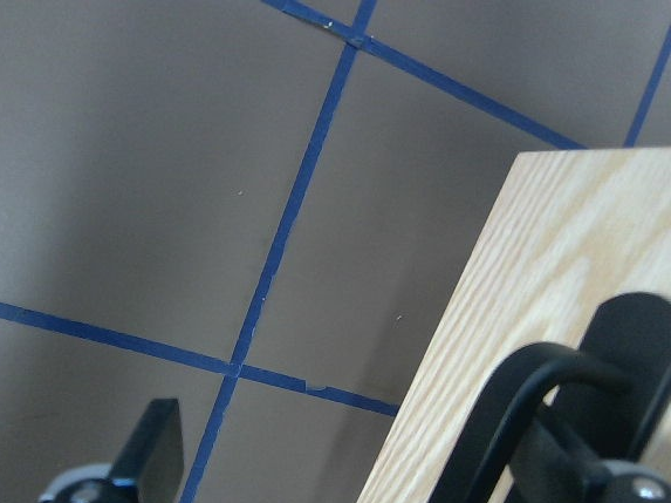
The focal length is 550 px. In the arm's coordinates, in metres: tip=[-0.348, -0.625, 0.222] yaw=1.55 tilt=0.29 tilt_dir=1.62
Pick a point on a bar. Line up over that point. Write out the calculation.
Bar: pixel (507, 446)
Going straight down, the gripper lands at: (235, 280)
Gap right in the image ~ 0.030 m
Gap up in the image ~ 0.003 m
Image right, in the arm's axes = (cos(yaw), sin(yaw)) = (cos(1.55), sin(1.55)) = (0.021, 1.000)
Image up, in the arm's axes = (-sin(yaw), cos(yaw)) = (-1.000, 0.021)
Move = gap right * image right + gap up * image up = 0.030 * (0.021, 1.000) + 0.003 * (-1.000, 0.021) = (-0.002, 0.030) m
Goal = tip + move = (-0.348, -0.625) + (-0.002, 0.030) = (-0.350, -0.595) m
Distance to move = sqrt((-0.002)**2 + 0.030**2) = 0.030 m
Lined up to begin with (within 0.02 m)? 0.030 >= 0.02, so no
